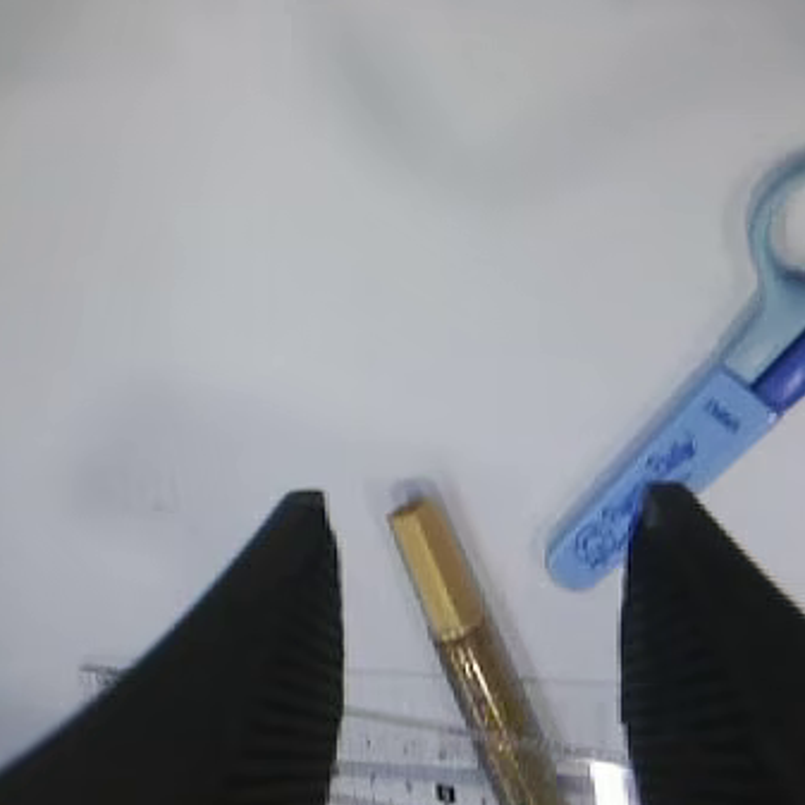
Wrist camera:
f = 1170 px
How far in the gripper's pointing direction does the scissors lie beyond the fingertips in millimetres? -> 121 mm
What lateral offset separates the scissors from the gripper's fingertips in millimetres? -> right by 72 mm
